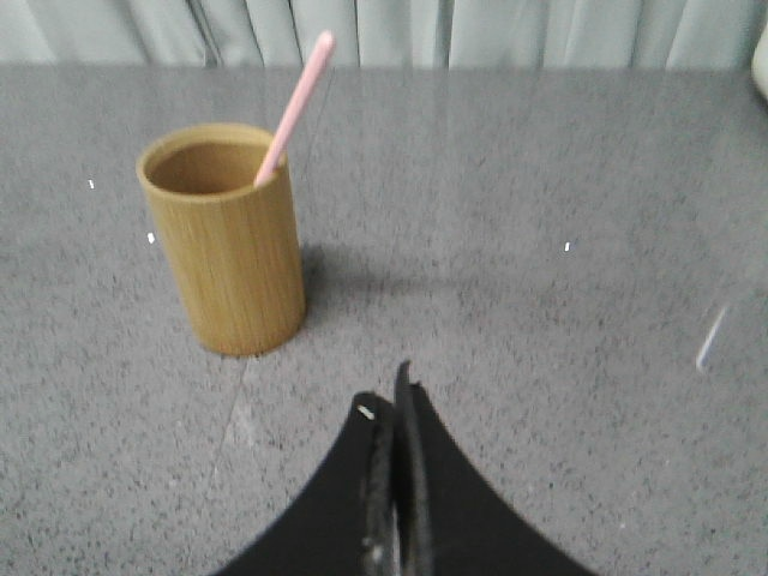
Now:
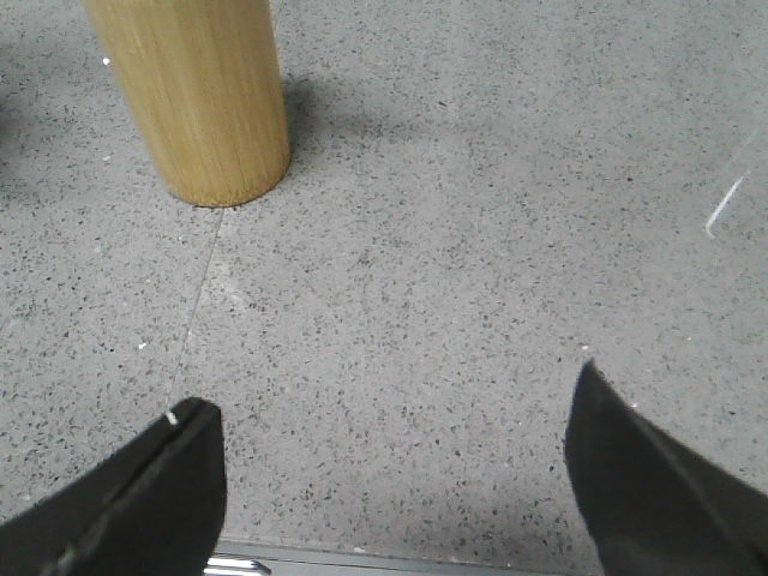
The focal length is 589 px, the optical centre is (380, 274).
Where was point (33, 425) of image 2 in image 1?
[71, 559]
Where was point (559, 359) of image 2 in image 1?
[551, 485]
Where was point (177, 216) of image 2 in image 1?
[206, 365]
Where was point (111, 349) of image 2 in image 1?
[144, 487]
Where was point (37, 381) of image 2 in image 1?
[77, 517]
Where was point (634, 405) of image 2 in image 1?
[622, 525]
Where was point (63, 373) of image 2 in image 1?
[100, 510]
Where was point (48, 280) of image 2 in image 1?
[92, 425]
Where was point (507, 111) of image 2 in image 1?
[490, 268]
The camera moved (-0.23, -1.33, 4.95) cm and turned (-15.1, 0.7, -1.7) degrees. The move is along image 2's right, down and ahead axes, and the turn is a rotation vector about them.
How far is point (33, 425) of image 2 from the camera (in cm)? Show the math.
Same point in image 1: (71, 559)
Lens distortion: small
Without the rotation = (71, 559) rotated by (15.1, -0.7, 1.7) degrees = (82, 378)
Parallax in x = 82 - 33 = 49 px
Pixels from centre = 82 - 380 = -298 px
Depth = (focal length * move right - pixels from centre * move ahead) / parallax = (589 * (-0.23) - (-298) * 4.95) / 49 = (-135.47 - (-1475.1)) / 49 = 1339.63 / 49 = 27.3 cm
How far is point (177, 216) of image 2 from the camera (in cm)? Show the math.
Same point in image 1: (206, 365)
Lens distortion: small
Without the rotation = (206, 365) rotated by (15.1, -0.7, 1.7) degrees = (199, 204)
Parallax in x = 199 - 177 = 22 px
Pixels from centre = 199 - 380 = -181 px
Depth = (focal length * move right - pixels from centre * move ahead) / parallax = (589 * (-0.23) - (-181) * 4.95) / 22 = (-135.47 - (-895.95)) / 22 = 760.48 / 22 = 34.6 cm
